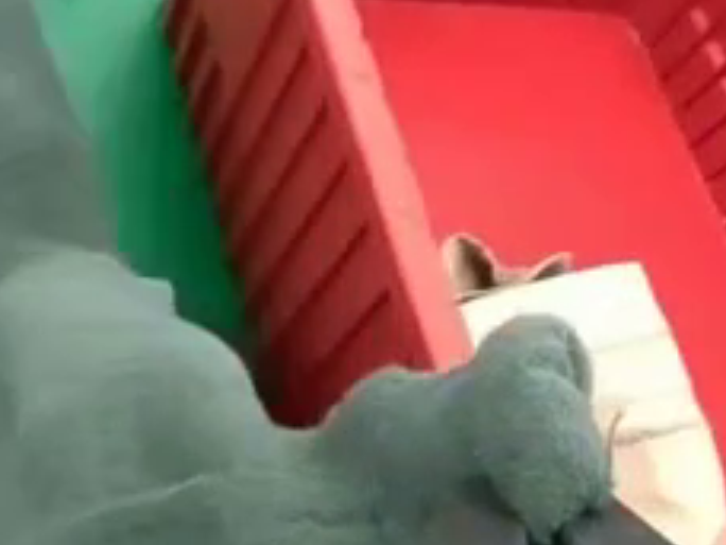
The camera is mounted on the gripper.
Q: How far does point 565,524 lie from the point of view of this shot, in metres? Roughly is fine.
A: Around 0.09m.
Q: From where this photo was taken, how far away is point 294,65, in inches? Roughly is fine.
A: Its depth is about 19in.
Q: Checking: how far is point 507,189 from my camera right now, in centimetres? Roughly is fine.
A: That's 71cm.
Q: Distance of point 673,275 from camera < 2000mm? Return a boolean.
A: true
